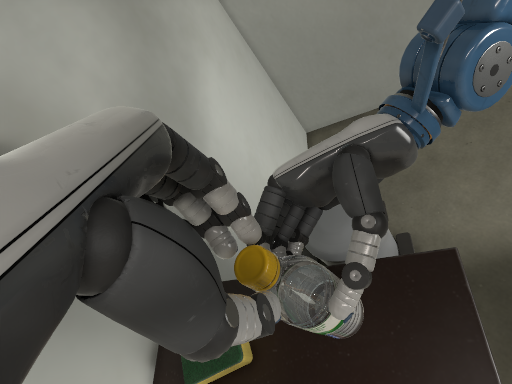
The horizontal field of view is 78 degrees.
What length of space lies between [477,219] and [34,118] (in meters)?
1.26

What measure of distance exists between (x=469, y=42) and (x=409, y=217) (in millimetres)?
1036

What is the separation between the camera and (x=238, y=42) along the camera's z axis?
45.20 inches

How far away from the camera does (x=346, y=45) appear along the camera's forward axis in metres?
1.22

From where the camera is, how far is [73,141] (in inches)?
4.09

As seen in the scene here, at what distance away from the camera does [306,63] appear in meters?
1.30

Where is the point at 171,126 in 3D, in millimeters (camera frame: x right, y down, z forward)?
(-184, -143, 689)

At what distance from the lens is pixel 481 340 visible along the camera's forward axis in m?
0.31

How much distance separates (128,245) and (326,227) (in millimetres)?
874

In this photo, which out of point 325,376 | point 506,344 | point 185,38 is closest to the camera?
point 325,376

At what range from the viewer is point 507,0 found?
0.884 feet

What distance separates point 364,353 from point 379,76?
1262mm

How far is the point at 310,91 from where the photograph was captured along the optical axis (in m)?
1.42

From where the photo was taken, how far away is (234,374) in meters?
0.43

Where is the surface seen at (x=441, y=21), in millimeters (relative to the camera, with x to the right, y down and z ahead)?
(128, -118, 219)

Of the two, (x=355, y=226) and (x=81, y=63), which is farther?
(x=81, y=63)

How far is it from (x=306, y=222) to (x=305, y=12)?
99.0cm

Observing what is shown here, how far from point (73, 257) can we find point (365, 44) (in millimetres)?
1362

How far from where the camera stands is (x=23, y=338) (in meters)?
0.07

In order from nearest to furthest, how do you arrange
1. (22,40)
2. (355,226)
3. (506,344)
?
(355,226)
(22,40)
(506,344)

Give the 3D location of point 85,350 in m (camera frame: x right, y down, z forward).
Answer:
(-0.224, 0.208, 0.415)

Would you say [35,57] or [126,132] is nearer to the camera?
[126,132]

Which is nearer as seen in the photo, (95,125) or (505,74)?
(95,125)
